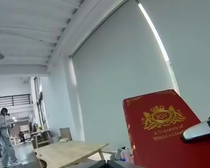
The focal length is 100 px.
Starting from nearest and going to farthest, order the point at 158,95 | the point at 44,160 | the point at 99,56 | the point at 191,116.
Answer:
the point at 191,116, the point at 158,95, the point at 44,160, the point at 99,56

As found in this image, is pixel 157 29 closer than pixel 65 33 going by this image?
Yes

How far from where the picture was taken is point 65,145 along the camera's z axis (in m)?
1.489

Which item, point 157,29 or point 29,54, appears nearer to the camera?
point 157,29

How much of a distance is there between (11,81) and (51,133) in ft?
10.629

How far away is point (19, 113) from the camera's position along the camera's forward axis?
12.427ft

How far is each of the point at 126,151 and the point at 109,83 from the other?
95.1 centimetres

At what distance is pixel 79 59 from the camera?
2106 mm

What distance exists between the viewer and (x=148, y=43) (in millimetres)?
1141

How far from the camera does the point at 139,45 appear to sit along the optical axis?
1.223 metres

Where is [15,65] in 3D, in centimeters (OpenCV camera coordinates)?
(-240.6, -63.2, 235.8)

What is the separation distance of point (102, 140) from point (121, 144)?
415mm

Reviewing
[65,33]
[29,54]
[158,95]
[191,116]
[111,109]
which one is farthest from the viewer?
[29,54]

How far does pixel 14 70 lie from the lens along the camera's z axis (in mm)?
2315

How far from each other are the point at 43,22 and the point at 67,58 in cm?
90.4

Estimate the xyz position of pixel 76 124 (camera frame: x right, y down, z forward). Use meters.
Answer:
(-0.579, 0.794, 1.900)

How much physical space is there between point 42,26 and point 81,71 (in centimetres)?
114.9

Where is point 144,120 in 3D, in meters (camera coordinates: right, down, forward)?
(0.100, 0.088, 0.236)

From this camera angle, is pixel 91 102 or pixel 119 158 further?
pixel 91 102

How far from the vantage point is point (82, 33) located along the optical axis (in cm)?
187.1

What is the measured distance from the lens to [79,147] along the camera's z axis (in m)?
1.236

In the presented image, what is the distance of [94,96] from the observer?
175.4 centimetres

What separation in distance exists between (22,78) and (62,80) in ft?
12.222
